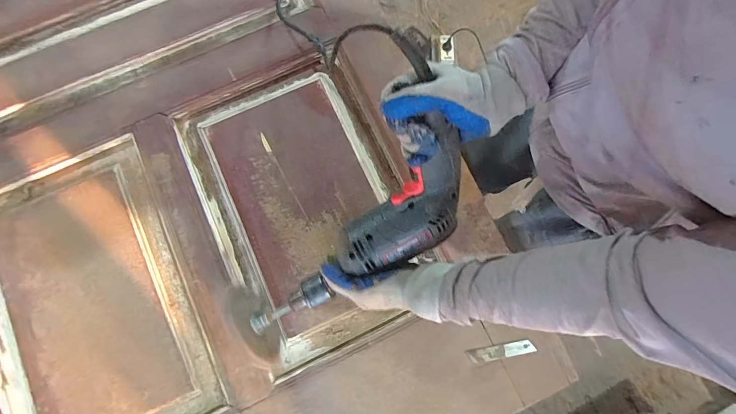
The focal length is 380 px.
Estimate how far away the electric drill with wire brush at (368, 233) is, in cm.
43.7
